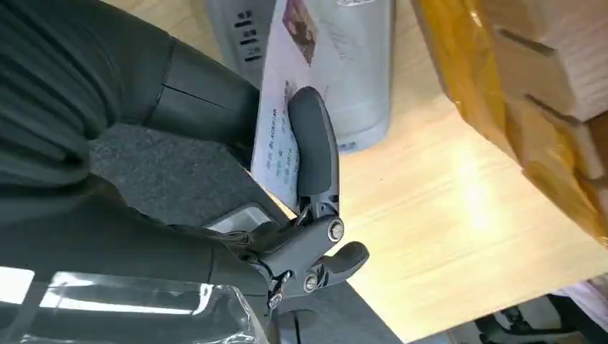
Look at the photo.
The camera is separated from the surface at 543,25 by 8.4 centimetres.
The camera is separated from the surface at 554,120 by 10.3 centimetres.
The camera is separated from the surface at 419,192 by 27.2 centimetres.
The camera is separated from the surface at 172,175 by 114.1 centimetres.
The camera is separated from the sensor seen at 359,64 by 16.1 centimetres.
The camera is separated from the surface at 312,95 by 11.8 centimetres.
